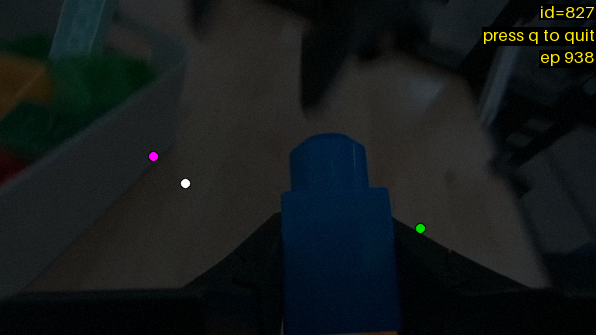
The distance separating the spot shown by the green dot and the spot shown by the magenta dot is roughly 9.6 in.
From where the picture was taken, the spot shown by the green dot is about 11.2 in away.
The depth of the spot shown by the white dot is 9.4 in.
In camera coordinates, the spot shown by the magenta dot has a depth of 9.2 in.
